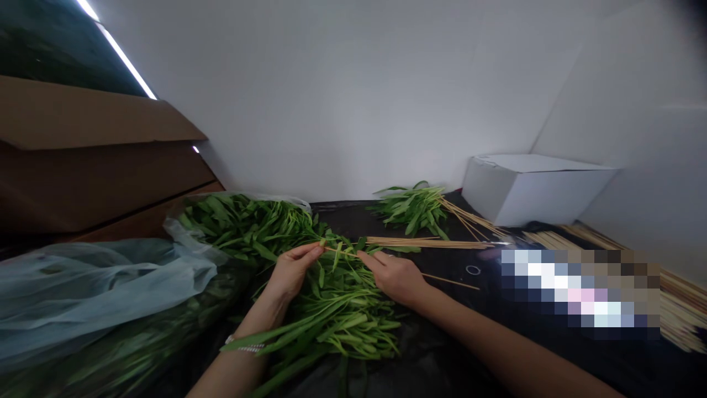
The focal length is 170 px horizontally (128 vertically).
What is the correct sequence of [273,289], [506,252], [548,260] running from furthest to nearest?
[506,252]
[548,260]
[273,289]

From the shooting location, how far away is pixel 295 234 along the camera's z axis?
1.719 ft

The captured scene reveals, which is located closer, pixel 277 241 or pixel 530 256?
pixel 530 256

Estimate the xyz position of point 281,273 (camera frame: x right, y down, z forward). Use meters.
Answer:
(-0.130, 0.158, 0.286)

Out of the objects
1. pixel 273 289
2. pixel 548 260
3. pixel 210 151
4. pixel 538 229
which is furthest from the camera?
pixel 210 151

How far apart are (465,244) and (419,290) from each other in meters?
0.24

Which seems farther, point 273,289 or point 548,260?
point 548,260

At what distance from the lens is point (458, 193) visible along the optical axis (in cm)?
69.8

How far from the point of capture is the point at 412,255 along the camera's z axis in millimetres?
421

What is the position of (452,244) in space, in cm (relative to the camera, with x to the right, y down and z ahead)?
(23.2, 14.1, 43.1)

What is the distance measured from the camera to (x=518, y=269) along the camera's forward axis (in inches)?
14.28

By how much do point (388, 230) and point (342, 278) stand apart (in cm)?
23.7

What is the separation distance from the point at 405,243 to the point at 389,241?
0.04m

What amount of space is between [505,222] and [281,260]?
0.58 m

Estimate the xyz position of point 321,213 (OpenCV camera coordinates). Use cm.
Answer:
(-15.3, 6.4, 68.4)

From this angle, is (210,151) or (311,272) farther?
(210,151)

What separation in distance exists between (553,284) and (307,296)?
0.45m

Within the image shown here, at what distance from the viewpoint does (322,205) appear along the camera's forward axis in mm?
737

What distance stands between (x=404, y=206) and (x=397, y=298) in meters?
0.39

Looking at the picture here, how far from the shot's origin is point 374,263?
28.8 centimetres

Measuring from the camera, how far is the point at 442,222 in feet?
1.76

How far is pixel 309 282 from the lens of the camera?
33.1 cm

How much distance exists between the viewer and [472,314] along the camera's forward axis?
240 mm
